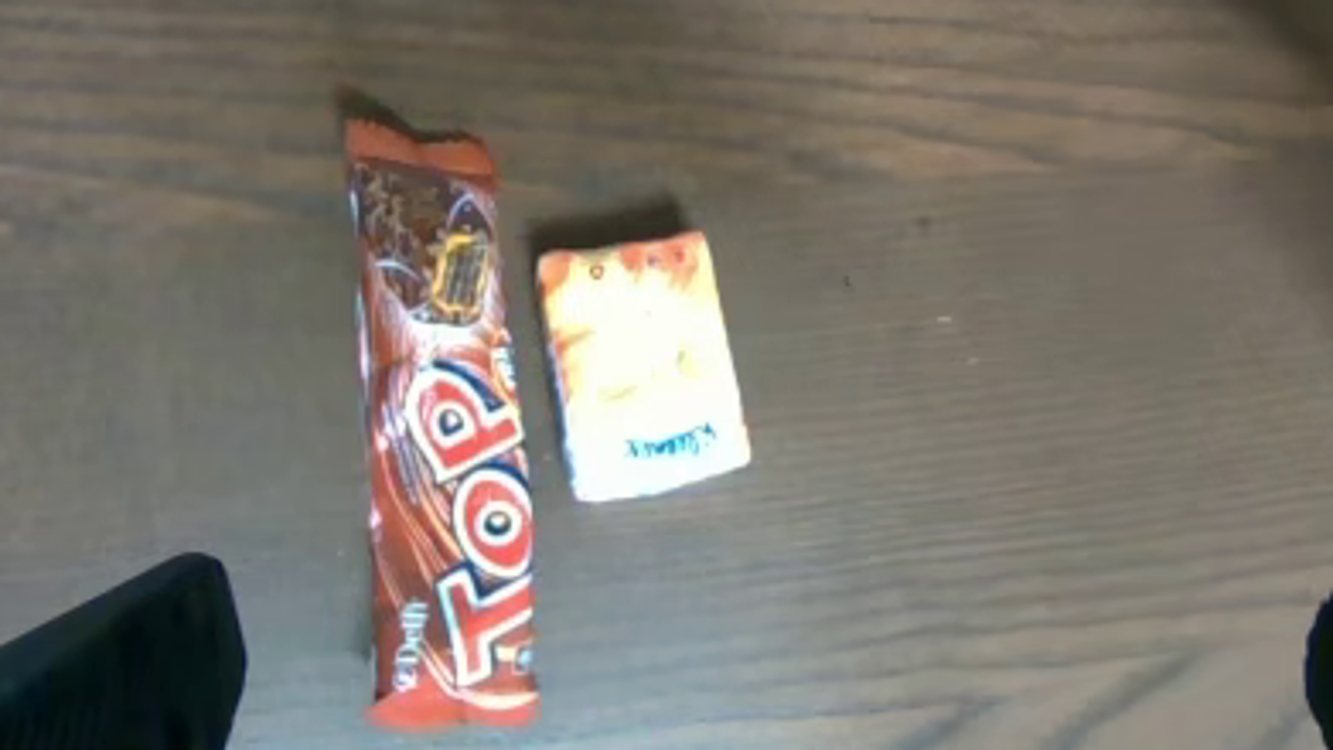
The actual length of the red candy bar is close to 173 mm.
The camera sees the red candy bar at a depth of 322 mm.
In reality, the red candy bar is 42 mm wide.
